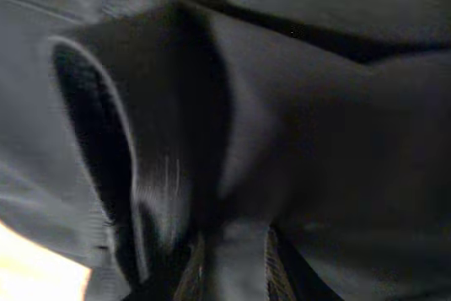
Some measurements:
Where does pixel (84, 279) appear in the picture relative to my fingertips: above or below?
below
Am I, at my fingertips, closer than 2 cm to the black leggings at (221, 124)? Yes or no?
no
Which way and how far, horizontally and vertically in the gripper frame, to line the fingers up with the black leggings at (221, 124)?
0.4 cm to the left; 4.0 cm up
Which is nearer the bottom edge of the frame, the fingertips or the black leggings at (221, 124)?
the fingertips
